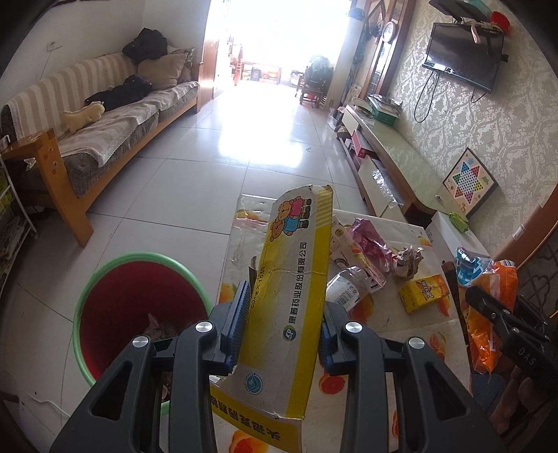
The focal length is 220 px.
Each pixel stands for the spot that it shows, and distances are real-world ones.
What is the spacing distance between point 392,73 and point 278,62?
313.4cm

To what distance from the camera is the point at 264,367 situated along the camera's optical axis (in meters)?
0.080

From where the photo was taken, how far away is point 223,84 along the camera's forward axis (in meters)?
2.594

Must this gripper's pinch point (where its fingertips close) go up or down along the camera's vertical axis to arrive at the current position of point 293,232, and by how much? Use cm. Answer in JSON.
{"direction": "up", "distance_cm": 3.6}

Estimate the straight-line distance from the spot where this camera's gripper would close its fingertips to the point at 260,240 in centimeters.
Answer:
27.6

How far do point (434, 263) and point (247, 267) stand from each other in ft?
1.558

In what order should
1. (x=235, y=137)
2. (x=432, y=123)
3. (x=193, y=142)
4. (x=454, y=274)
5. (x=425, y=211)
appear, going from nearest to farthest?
(x=454, y=274) < (x=425, y=211) < (x=432, y=123) < (x=193, y=142) < (x=235, y=137)

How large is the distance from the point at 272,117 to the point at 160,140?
4.093ft

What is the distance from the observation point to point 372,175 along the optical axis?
3.705 feet

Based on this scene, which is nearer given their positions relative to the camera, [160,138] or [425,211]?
[425,211]

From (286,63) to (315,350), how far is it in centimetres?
505.7

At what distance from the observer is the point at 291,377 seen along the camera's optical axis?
72mm

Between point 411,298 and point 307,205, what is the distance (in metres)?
0.356

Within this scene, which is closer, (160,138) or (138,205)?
(138,205)

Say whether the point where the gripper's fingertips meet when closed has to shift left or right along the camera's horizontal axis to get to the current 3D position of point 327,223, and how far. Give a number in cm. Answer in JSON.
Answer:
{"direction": "right", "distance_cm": 2.4}

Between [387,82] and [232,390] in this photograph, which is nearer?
[232,390]

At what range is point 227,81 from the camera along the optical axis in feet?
9.307

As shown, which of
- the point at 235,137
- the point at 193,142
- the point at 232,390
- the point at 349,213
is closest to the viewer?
the point at 232,390

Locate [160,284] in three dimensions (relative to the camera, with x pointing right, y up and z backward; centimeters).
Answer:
(-20.2, -8.6, -32.0)

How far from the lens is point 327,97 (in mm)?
2701

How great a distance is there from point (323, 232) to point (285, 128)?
2156mm

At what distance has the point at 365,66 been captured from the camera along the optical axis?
2.031 m

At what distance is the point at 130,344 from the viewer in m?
0.059

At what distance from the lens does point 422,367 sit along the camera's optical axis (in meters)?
0.049

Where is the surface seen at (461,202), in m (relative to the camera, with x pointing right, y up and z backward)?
(0.981, 0.173, -0.836)

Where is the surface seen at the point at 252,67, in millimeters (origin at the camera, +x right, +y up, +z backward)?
(-582, 3638, -3591)

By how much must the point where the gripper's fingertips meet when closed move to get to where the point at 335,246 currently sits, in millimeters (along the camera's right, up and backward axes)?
(102, 13, -248)
